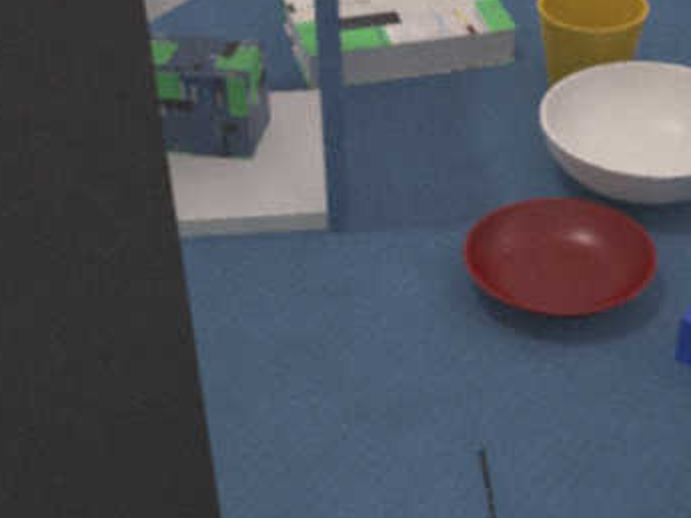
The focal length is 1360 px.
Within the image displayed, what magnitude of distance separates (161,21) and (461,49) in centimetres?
29.2

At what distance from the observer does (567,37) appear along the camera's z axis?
1.092m

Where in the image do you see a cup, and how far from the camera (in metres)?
(589, 13), 1.159 metres

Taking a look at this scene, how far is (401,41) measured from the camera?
3.823 ft

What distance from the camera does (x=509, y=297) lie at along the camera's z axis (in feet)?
3.039

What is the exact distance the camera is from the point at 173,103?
1041mm

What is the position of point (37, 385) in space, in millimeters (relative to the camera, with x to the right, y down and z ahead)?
(-106, 44, 474)

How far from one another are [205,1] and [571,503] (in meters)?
0.707

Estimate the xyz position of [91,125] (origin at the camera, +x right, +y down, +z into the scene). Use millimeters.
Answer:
(-83, -44, 452)

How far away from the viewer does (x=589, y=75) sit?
1.079 m

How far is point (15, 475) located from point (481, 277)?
49.9 cm

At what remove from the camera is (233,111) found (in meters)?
1.035

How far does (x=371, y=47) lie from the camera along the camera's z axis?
1159mm

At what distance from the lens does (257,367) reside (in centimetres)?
88.9

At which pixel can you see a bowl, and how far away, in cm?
[559,257], 96.4 cm

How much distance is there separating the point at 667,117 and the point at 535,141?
106 millimetres
